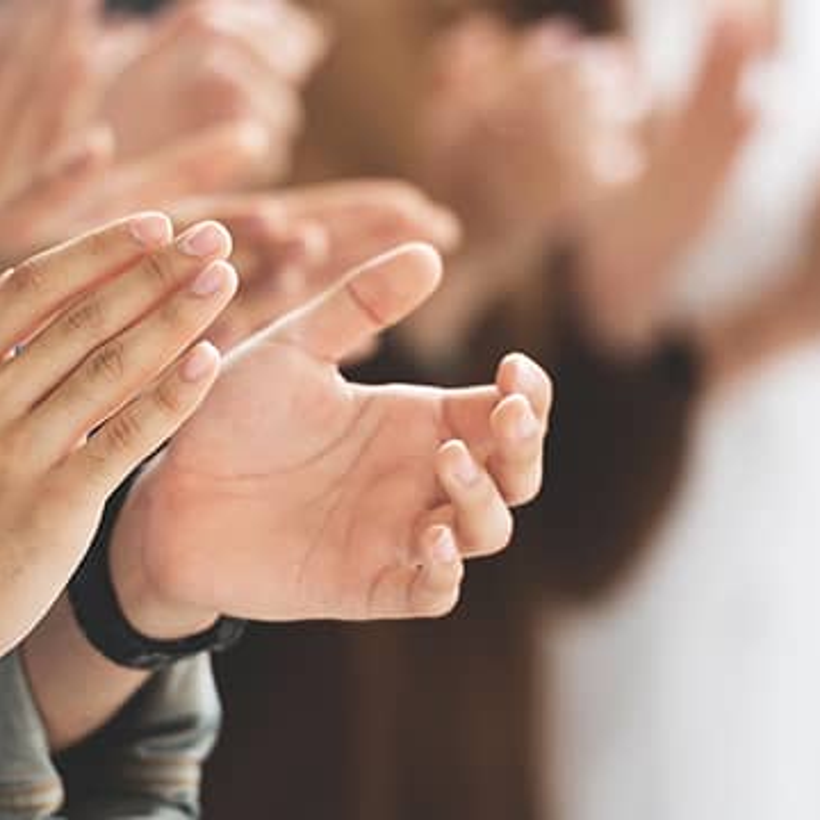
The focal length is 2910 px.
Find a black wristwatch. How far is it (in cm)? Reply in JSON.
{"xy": [115, 620], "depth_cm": 119.8}
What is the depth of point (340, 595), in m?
1.130
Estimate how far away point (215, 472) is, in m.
1.149
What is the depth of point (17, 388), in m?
1.001
